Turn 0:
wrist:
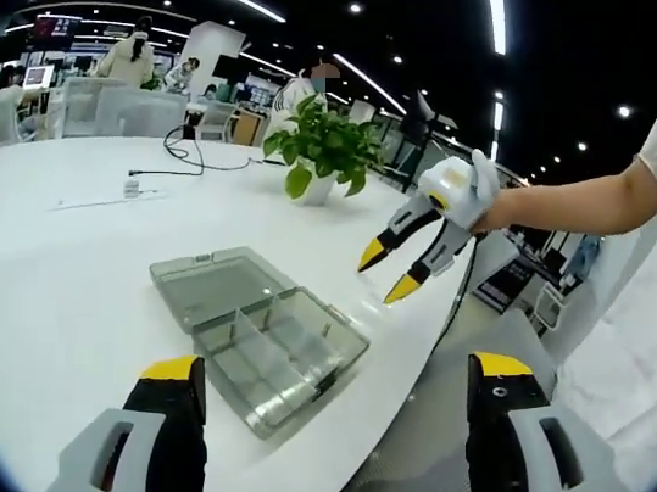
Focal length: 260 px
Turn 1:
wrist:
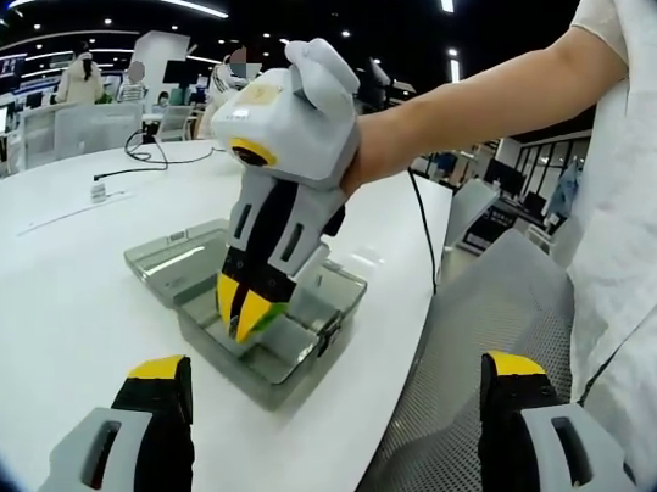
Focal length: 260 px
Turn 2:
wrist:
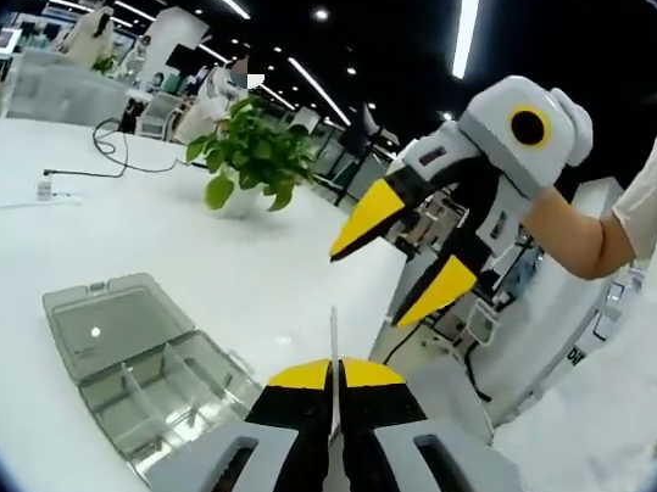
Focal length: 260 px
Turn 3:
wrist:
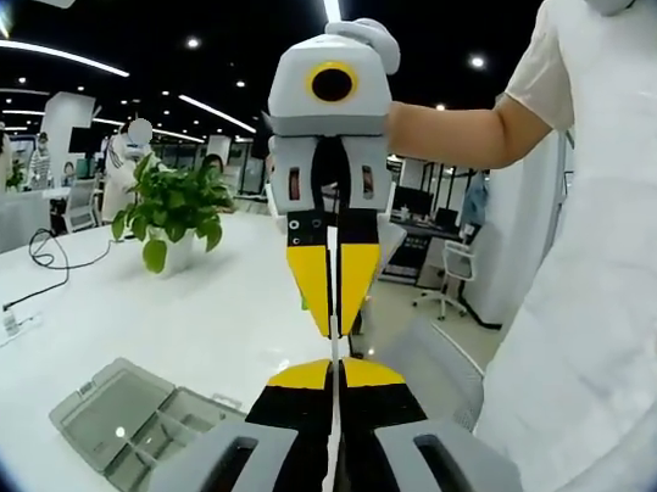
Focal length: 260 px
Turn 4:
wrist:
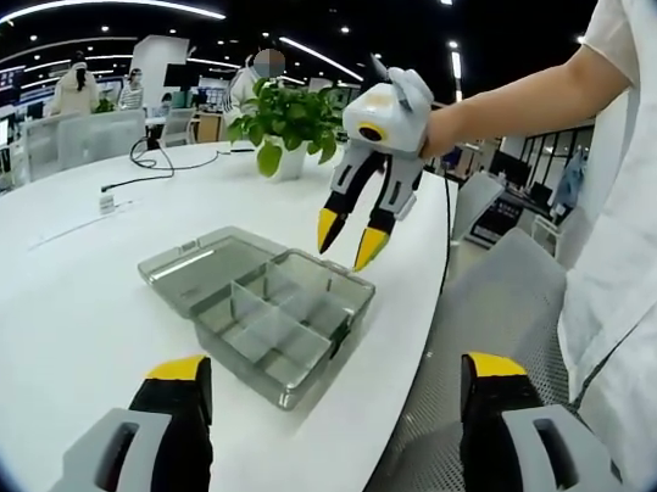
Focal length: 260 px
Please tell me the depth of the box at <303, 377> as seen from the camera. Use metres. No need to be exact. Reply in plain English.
It's roughly 0.17 meters from the lens.

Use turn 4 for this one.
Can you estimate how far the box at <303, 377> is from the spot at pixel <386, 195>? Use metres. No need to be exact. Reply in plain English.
About 0.19 meters, straight-line.

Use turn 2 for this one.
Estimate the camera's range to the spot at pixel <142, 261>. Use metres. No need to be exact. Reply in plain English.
The camera is 0.33 meters from the spot at pixel <142, 261>.

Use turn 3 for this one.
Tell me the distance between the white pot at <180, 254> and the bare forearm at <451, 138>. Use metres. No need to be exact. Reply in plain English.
My estimate is 0.68 meters.

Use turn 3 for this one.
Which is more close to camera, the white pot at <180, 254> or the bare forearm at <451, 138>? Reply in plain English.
Going with the bare forearm.

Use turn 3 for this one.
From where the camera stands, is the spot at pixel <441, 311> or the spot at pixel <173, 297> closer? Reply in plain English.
The spot at pixel <173, 297>, by the look of it.

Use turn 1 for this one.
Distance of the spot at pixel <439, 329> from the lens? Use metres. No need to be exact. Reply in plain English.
It's 0.29 meters away.

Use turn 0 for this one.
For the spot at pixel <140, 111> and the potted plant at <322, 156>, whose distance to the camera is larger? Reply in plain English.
The farther one is the spot at pixel <140, 111>.

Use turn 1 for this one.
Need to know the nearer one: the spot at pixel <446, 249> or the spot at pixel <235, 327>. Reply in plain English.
The spot at pixel <235, 327> is the nearer one.

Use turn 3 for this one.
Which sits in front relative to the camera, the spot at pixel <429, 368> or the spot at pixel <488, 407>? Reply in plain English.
The spot at pixel <488, 407> is closer to the camera.

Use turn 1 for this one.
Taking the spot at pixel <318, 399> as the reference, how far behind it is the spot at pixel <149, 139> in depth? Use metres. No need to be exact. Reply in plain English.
1.85 meters behind.

